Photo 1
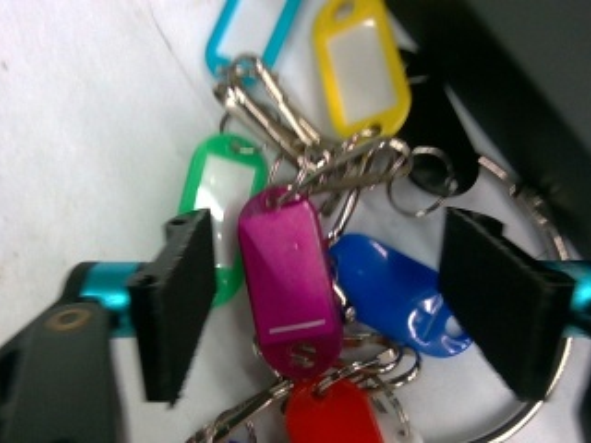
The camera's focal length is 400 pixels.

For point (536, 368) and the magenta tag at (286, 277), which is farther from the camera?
The magenta tag at (286, 277)
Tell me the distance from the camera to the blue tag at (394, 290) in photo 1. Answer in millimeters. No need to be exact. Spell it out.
One hundred six millimetres
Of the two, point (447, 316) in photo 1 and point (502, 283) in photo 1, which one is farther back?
Point (447, 316) in photo 1
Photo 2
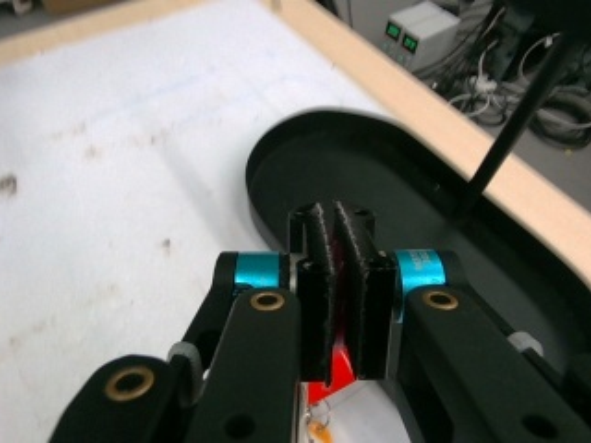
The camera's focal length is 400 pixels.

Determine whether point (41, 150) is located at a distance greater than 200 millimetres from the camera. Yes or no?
Yes
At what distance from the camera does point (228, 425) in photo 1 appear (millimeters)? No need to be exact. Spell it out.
One hundred five millimetres
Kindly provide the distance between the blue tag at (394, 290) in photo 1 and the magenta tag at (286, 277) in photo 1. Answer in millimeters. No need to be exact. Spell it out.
Twenty-nine millimetres
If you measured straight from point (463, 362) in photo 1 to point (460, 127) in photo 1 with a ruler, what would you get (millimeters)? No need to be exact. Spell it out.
Sixty-five millimetres
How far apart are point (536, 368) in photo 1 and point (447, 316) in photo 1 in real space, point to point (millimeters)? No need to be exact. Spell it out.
Forty-four millimetres
